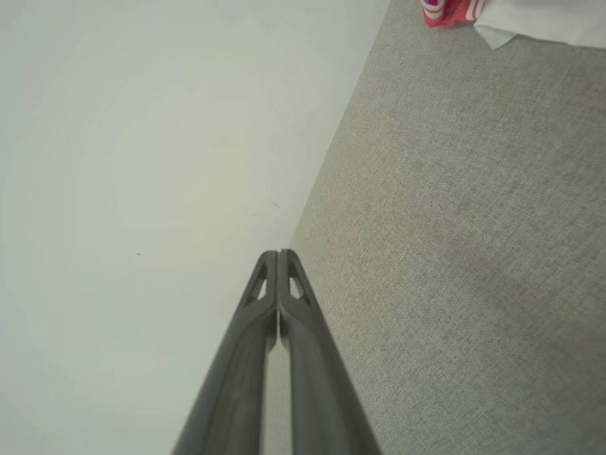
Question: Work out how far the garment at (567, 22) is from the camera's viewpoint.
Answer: 15.4 centimetres

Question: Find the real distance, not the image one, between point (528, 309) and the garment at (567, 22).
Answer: 14.1 centimetres

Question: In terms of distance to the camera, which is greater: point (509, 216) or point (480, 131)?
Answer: point (480, 131)

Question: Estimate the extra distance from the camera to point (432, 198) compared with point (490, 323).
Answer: 6.5 centimetres

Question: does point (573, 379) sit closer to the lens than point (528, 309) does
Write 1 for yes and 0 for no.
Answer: 1

